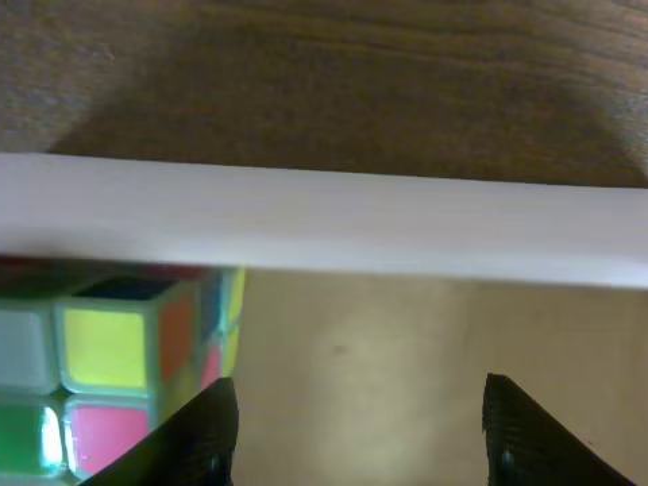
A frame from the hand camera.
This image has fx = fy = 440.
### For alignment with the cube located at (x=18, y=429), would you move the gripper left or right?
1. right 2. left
2.

